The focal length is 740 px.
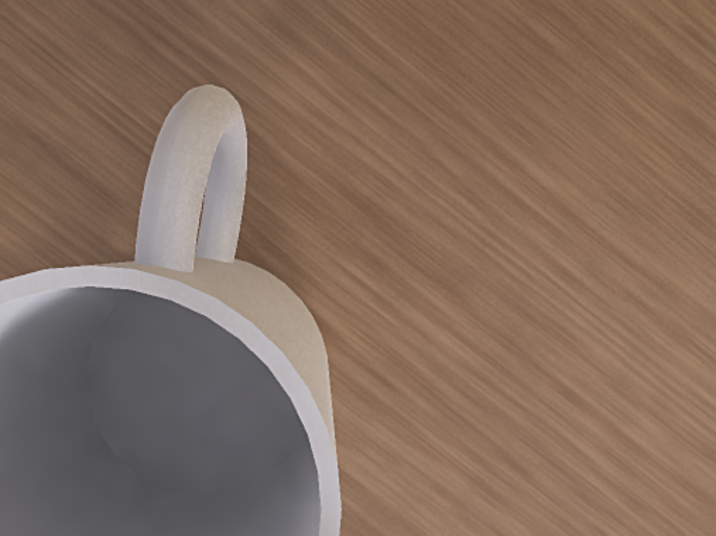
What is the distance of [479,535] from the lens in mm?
224

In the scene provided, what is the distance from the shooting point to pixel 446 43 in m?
0.218

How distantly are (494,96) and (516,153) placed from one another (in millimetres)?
18

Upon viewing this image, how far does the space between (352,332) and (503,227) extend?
5.5 cm

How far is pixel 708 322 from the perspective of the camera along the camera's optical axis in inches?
8.88

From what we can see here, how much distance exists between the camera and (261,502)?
0.191 metres

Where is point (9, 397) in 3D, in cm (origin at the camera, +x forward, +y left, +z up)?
(15.6, 7.4, -2.7)

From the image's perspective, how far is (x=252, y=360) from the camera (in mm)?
214

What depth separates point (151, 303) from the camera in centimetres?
21.2

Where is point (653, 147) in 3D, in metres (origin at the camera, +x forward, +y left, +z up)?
(0.223, -0.089, 0.036)

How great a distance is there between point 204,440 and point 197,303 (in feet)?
0.387

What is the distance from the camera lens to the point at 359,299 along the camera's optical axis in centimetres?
21.9

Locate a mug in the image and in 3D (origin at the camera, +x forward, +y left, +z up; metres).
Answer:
[127,418], at (0.213, 0.067, -0.043)

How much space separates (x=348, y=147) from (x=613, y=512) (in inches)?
5.41

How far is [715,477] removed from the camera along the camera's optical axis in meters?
0.227
